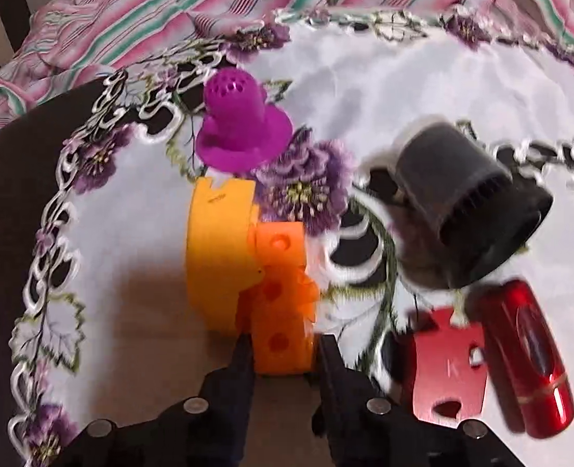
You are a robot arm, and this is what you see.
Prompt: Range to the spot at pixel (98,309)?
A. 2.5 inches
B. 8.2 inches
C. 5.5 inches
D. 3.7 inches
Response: C

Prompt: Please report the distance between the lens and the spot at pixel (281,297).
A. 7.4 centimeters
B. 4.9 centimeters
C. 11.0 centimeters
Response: C

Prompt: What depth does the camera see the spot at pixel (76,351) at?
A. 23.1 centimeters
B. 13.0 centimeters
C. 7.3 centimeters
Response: B

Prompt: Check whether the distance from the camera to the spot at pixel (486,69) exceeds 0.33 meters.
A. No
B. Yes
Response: A

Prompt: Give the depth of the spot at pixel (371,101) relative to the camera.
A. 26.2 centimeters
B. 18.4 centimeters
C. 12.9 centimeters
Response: B

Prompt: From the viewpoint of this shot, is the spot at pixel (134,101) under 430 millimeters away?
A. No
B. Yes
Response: B

